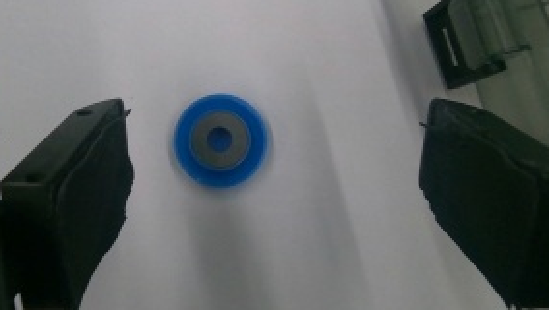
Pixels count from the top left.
Prompt: Can I get the width of the blue disc near <219, 130>? Reply in plain English.
Response: I'd estimate 0.029 meters.

Prompt: What's the depth of the blue disc near <219, 130> in this frame? Reply in plain English.
Response: 0.133 meters, roughly.

